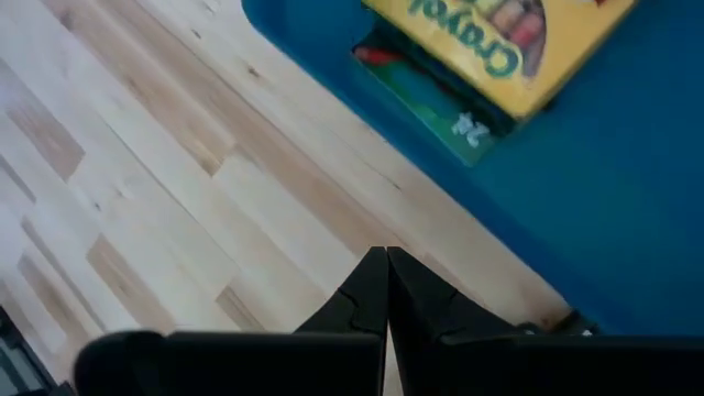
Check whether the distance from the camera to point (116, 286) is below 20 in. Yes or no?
Yes.
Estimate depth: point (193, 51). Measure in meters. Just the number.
0.348
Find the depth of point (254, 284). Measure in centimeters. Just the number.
33.1
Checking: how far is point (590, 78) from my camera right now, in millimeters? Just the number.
124
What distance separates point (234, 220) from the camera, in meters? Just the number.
0.337
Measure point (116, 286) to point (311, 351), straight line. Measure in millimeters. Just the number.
437
